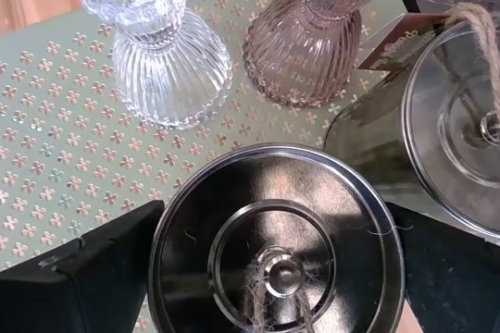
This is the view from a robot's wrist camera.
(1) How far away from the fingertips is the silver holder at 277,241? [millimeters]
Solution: 22 millimeters, roughly.
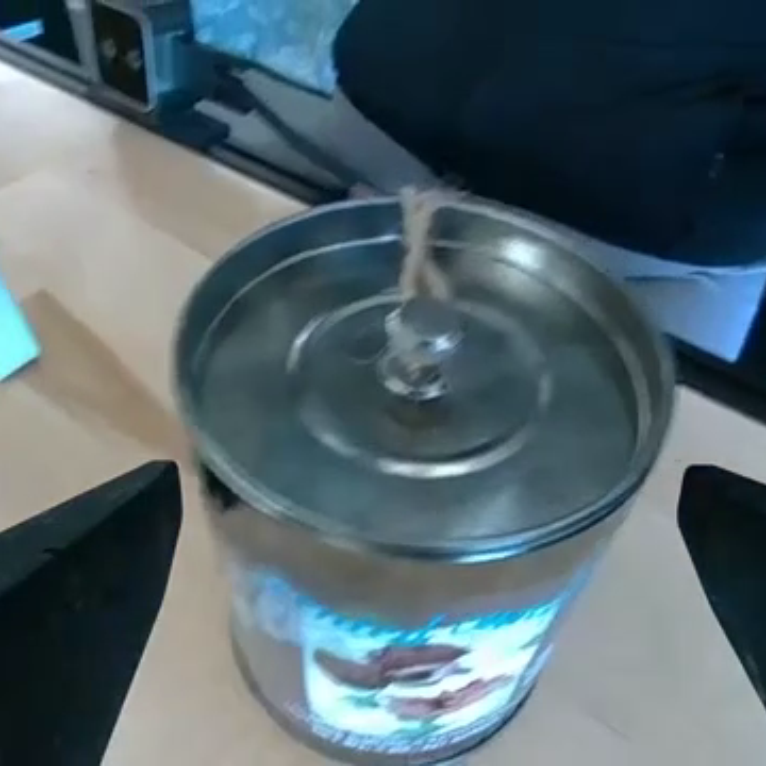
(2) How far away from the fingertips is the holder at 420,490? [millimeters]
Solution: 20 millimeters, roughly.
